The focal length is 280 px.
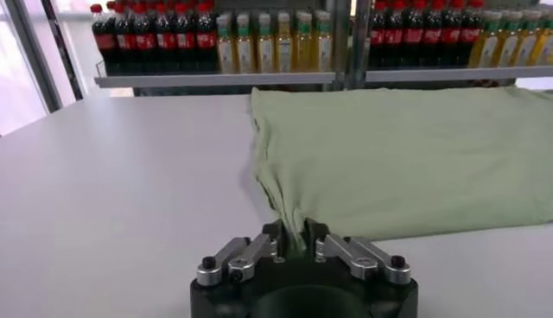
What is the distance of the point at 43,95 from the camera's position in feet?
5.783

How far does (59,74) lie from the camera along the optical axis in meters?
1.735

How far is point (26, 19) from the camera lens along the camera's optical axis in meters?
1.551

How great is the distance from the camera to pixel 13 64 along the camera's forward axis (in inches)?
66.62

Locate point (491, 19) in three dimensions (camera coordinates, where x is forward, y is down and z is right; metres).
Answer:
(0.856, -0.433, 0.647)

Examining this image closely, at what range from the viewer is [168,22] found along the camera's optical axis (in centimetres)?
84.2

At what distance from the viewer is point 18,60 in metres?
1.682

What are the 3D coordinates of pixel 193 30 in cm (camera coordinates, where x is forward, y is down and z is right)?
(85.9, -39.8, -25.9)

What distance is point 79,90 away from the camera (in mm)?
1017

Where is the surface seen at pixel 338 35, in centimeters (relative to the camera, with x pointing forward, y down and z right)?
(87.0, -38.7, 18.3)

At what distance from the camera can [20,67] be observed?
170.4 centimetres

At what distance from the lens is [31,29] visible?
1581 mm
